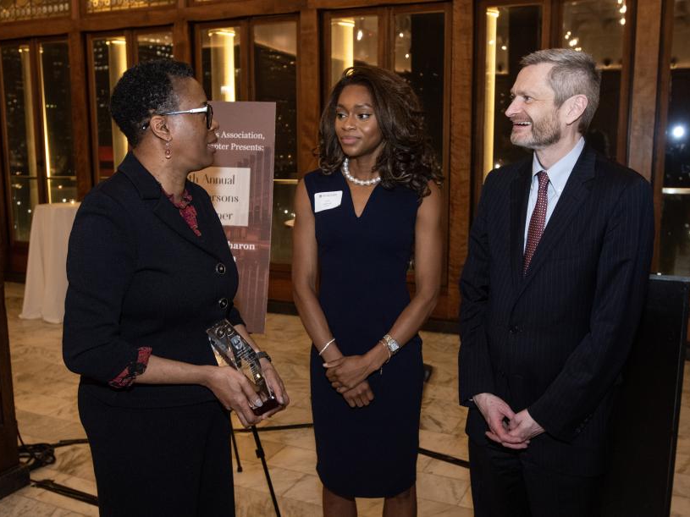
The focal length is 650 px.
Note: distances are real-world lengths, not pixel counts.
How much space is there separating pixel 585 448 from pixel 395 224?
93 cm

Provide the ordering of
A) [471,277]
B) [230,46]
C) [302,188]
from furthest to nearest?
1. [230,46]
2. [302,188]
3. [471,277]

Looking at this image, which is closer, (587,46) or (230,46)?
(587,46)

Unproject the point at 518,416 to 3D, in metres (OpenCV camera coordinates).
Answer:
(0.47, 0.43, 1.76)

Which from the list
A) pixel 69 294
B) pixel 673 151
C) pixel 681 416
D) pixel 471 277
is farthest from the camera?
pixel 673 151

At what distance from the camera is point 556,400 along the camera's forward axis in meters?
1.67

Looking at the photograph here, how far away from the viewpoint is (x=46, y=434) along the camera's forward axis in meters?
4.00

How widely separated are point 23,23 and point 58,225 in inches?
127

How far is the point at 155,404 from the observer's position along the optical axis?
1.64m

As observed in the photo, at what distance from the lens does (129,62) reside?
24.6 feet

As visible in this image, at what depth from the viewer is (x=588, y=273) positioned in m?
1.68

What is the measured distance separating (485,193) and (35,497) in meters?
2.70

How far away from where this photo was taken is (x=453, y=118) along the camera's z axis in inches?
235

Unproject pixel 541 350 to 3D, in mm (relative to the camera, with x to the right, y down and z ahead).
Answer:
(525, 247, 1741)

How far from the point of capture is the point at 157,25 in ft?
23.8

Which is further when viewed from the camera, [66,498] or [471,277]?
[66,498]

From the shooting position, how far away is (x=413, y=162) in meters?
2.28

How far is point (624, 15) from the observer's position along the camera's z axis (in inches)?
215

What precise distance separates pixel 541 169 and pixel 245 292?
2312 mm

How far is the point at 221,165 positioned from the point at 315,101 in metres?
2.95

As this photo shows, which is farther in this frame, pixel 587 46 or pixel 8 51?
pixel 8 51

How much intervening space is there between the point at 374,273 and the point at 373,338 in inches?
9.0

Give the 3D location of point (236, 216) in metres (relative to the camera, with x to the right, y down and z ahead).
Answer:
(-0.62, -0.24, 3.76)
